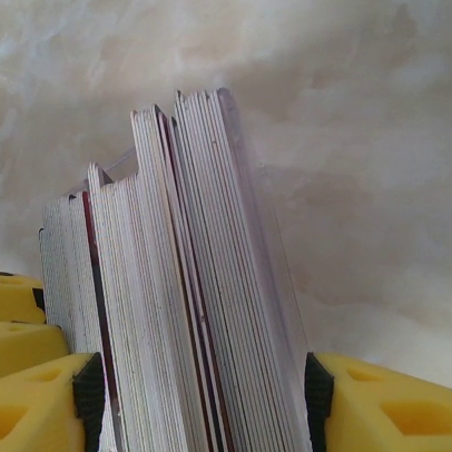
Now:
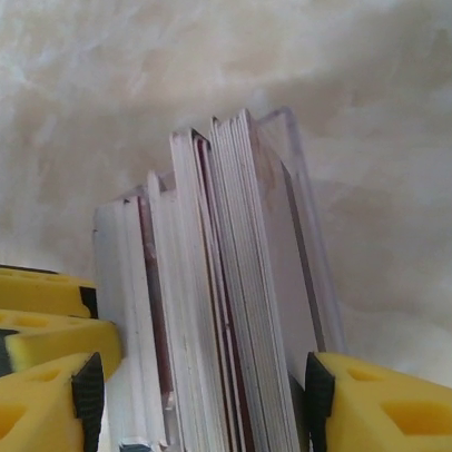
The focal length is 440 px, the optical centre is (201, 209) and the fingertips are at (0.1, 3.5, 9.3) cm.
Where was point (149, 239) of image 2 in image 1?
[94, 236]
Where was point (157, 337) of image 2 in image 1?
[104, 340]
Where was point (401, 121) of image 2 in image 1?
[363, 103]
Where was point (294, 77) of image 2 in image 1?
[253, 60]
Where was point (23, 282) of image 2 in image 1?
out of view
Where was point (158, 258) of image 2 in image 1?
[100, 256]
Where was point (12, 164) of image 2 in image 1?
out of view
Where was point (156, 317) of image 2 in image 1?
[102, 319]
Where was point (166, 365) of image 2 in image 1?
[112, 369]
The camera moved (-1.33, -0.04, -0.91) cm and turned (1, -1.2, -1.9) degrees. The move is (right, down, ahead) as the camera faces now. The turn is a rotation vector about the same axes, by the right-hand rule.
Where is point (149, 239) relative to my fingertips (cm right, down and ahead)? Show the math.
Same point in image 1: (94, 236)
Lens distortion: small
Without the rotation = (94, 236) rotated by (-1, 1.2, 1.9) degrees = (103, 240)
Shift in x = 103 − 149 = -46 px
Pixels from centre = 103 − 201 = -98 px
Depth = (focal length × move right − pixels from centre × move ahead) / shift = (440 × (-1.33) − (-98) × (-0.91)) / (-46) = (-585.2 − 89.18) / (-46) = -674.38 / (-46) = 14.7 cm
Right of the camera = (x − centre x) × depth / focal length = (149 − 201) × 14.7 / 440 = -1.7 cm
Down from the camera = (y − centre y) × depth / focal length = (239 − 209) × 14.7 / 440 = 1.0 cm
Offset = (right, down, depth) − fingertips = (-1.7, 1.0, 14.7) − (0.1, 3.5, 9.3) = (-1.8, -2.5, 5.4) cm
If I closed now, would that point be between the fingertips? no
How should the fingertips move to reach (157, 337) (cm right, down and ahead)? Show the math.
Same point in image 1: (104, 340)
Lens distortion: small
Without the rotation = (104, 340) rotated by (-1, 1.2, 1.9) degrees = (109, 345)
Shift in x = 109 − 157 = -48 px
Pixels from centre = 109 − 201 = -92 px
Depth = (focal length × move right − pixels from centre × move ahead) / shift = (440 × (-1.33) − (-92) × (-0.91)) / (-48) = (-585.2 − 83.72) / (-48) = -668.92 / (-48) = 13.9 cm
Right of the camera = (x − centre x) × depth / focal length = (157 − 201) × 13.9 / 440 = -1.4 cm
Down from the camera = (y − centre y) × depth / focal length = (337 − 209) × 13.9 / 440 = 4.0 cm
Offset = (right, down, depth) − fingertips = (-1.4, 4.0, 13.9) − (0.1, 3.5, 9.3) = (-1.5, 0.5, 4.6) cm
If I closed now, would that point be between the fingertips? no
